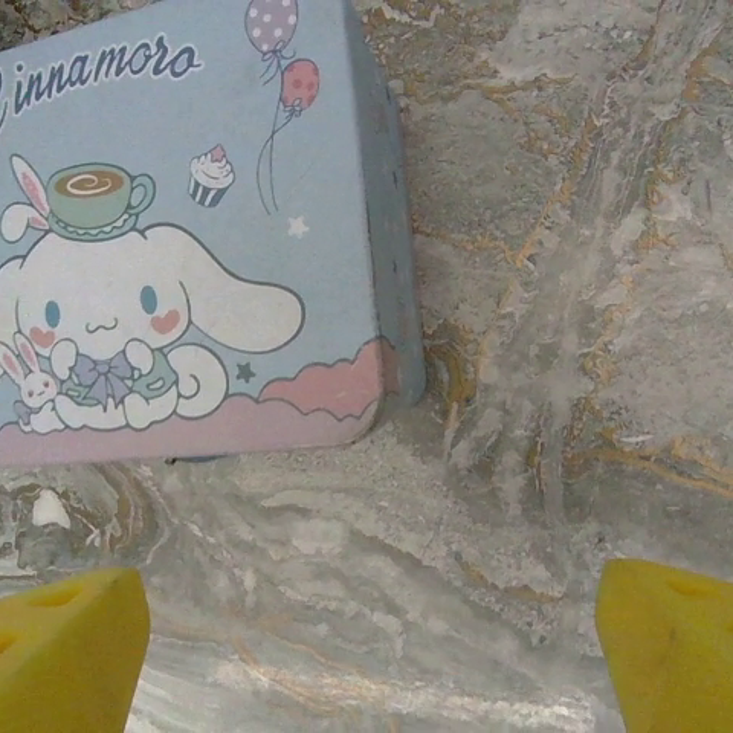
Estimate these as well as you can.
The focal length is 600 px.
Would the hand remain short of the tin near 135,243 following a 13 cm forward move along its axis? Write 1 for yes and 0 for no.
0
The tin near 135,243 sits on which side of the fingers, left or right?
left
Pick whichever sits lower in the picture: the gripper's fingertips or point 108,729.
point 108,729
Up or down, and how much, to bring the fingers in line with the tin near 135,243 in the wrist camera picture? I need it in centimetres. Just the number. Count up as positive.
2.9
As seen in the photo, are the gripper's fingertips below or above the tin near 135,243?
below
